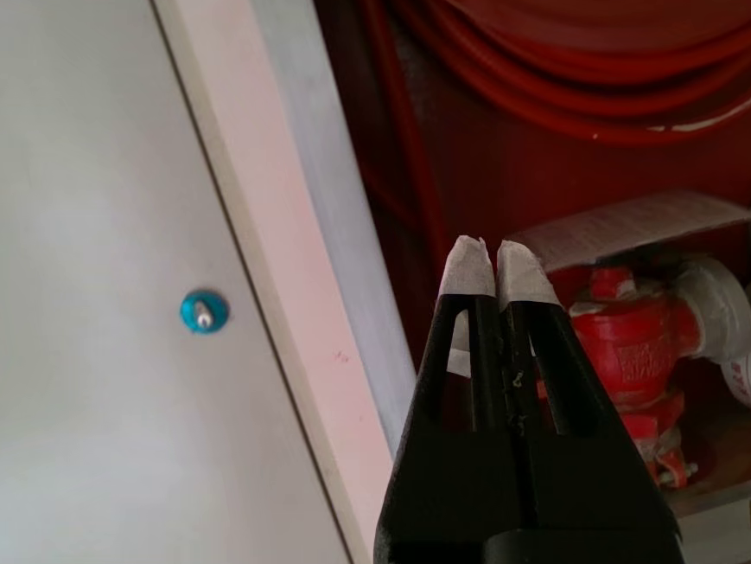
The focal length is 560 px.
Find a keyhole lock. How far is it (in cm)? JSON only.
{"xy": [206, 310], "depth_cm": 60.3}
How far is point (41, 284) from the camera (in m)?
0.574
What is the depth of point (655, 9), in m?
0.396
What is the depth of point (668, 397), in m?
0.534
